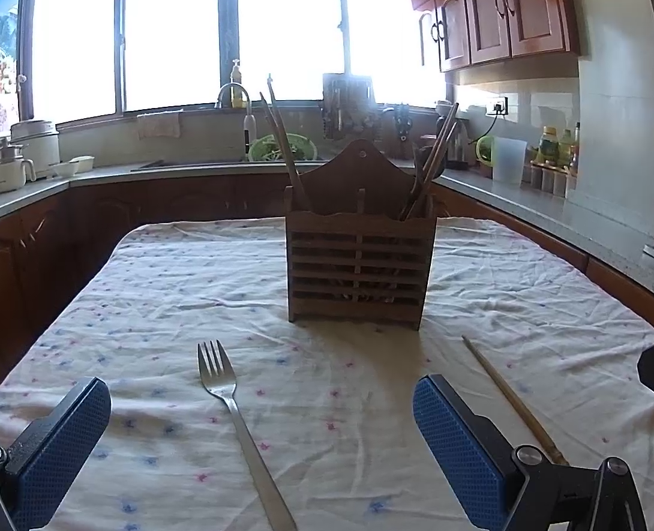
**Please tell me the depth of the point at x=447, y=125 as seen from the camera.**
36.2 cm

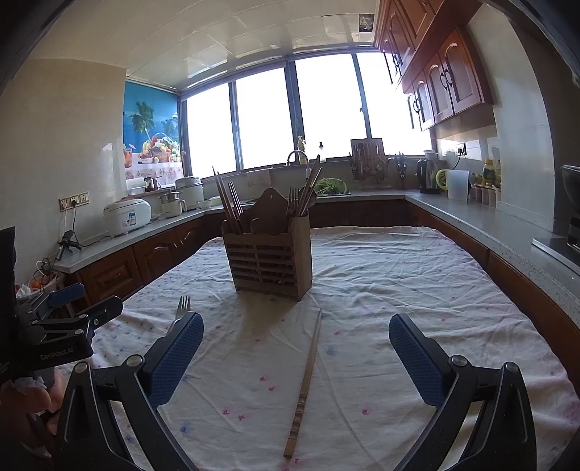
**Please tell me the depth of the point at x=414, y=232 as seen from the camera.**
60.6 cm

